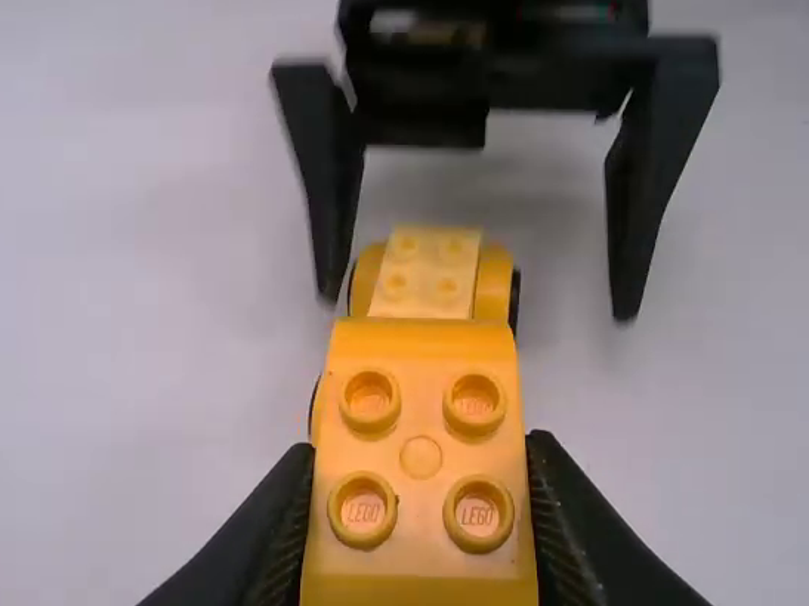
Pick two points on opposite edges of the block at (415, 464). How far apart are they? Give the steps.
Real span ≈ 3.1 cm
Edge pixels: (315, 464), (525, 464)
Apparent span = 525 - 315 = 210 px
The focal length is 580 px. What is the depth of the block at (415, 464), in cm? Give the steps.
Depth = focal length * real span / apparent span = 580 * 3.1 / 210 = 8.6 cm
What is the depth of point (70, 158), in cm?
31.4
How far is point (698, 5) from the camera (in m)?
0.347
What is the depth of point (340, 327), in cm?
10.3
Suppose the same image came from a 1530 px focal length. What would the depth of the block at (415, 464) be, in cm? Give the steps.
Depth = focal length * real span / apparent span = 1530 * 3.1 / 210 = 22.6 cm
